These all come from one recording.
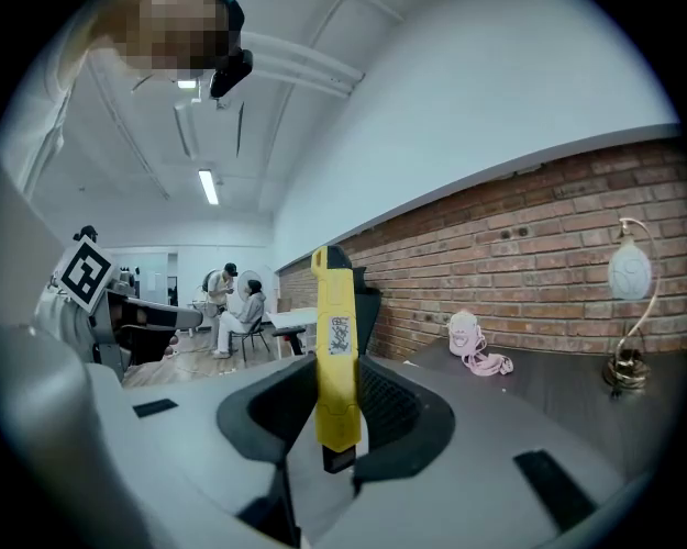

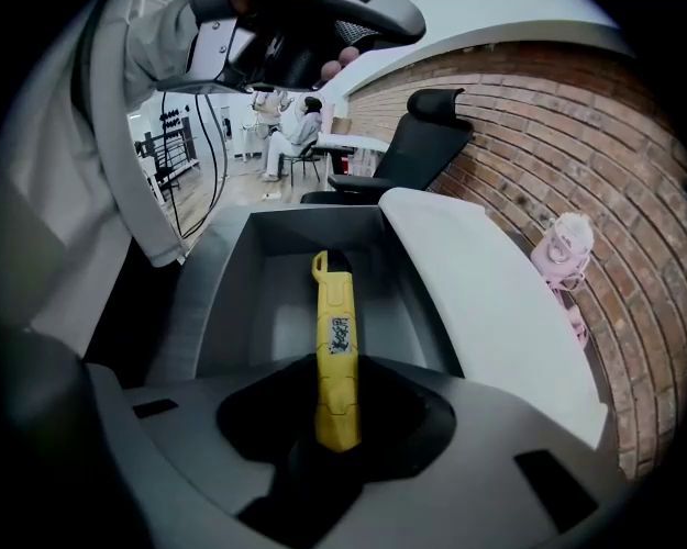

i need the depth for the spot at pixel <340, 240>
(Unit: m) 0.17 m from the camera.
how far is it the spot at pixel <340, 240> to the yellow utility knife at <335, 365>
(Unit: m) That's roughly 0.12 m.
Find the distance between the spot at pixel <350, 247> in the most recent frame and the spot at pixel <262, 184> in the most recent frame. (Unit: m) About 2.54 m.
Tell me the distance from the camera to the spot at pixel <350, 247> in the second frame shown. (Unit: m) Maybe 0.18 m.
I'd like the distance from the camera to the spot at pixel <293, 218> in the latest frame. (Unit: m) About 0.14 m from the camera.
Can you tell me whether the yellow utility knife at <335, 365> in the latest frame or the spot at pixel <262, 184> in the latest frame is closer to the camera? Looks like the yellow utility knife at <335, 365> in the latest frame.
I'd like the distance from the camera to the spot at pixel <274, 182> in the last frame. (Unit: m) Depth: 2.13 m.
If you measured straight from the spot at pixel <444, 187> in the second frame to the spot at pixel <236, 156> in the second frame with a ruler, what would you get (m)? Looks like 4.32 m.
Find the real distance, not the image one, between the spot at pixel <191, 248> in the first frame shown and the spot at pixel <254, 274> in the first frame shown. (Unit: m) That's roughly 1.77 m.
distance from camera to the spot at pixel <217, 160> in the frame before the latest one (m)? That's 1.82 m.
